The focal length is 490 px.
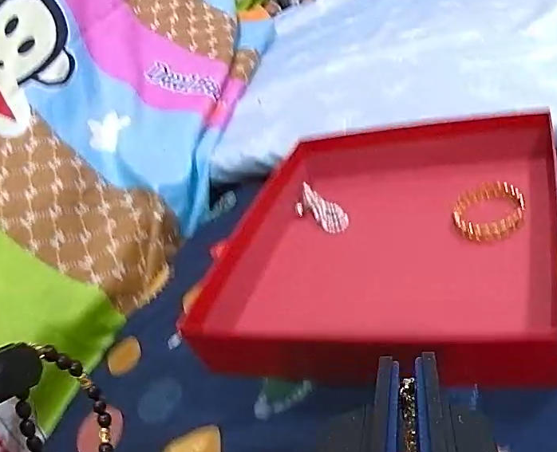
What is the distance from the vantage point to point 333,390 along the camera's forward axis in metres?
0.295

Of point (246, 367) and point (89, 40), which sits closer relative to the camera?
point (246, 367)

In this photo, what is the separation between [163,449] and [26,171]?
0.335 metres

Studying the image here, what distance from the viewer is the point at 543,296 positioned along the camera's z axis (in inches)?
10.95

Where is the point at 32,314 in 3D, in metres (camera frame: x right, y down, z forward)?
(-0.228, 0.074, 0.406)

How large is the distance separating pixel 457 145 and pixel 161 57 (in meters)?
0.462

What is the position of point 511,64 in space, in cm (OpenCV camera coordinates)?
(24.7, -18.4, 48.1)

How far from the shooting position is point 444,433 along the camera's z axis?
85 mm

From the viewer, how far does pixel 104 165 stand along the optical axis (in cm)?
57.0

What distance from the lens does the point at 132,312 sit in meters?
0.465

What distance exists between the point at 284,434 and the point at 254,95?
1.578ft

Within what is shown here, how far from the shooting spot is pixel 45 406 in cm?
39.3

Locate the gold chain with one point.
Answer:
(406,422)

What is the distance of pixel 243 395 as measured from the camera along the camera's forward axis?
1.062ft

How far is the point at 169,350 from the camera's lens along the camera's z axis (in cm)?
39.4

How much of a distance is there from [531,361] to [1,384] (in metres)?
0.244

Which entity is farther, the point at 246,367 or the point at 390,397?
the point at 246,367

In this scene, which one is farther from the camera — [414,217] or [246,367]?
[414,217]
